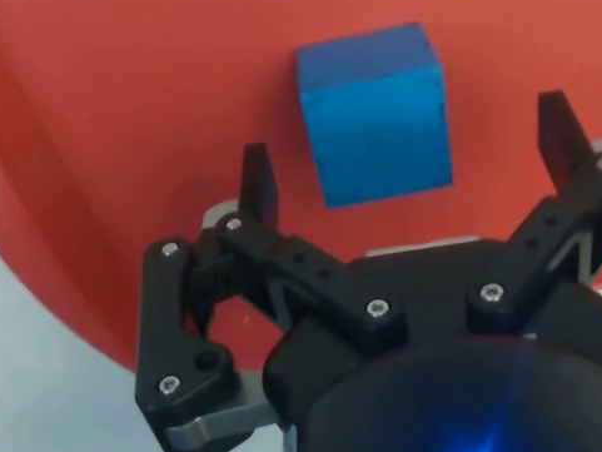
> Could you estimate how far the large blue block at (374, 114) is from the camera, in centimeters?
26.2 cm
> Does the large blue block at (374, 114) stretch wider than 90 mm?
no
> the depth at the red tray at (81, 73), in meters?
0.309 m
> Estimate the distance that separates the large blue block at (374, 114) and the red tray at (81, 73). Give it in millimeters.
125 mm
